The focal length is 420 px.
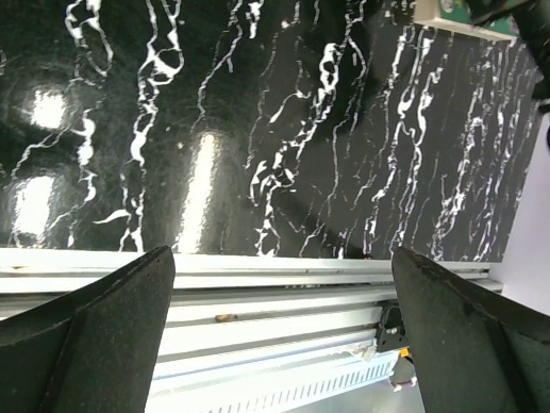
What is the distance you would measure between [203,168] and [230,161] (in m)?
0.024

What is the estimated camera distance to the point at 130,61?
269 mm

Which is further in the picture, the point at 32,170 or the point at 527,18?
the point at 527,18

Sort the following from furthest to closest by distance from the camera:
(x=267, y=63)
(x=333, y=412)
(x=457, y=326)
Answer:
1. (x=333, y=412)
2. (x=267, y=63)
3. (x=457, y=326)

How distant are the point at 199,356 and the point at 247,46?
0.844 ft

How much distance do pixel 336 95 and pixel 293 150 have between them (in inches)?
2.86

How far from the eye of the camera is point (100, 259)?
0.287 meters

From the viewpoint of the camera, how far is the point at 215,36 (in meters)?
0.301

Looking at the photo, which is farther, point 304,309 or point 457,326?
point 304,309

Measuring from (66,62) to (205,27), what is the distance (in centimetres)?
9.8

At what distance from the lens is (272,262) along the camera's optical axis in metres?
0.389

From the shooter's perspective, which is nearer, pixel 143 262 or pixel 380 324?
pixel 143 262

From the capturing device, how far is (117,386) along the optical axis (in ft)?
0.333

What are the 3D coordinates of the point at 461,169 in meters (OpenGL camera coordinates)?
(0.267, 0.053, -0.582)

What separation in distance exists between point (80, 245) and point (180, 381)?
0.149m

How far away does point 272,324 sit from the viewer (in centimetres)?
40.4

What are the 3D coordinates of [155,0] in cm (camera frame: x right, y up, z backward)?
(-7.7, 13.3, -26.9)

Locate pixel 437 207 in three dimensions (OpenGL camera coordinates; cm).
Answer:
(22.5, -0.1, -56.3)

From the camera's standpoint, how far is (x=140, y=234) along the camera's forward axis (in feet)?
0.986

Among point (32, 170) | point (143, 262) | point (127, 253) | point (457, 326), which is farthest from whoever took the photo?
point (127, 253)

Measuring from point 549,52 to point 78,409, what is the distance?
442 mm

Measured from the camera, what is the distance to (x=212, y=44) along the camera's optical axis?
0.988 feet

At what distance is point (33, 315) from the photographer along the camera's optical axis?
3.43 inches
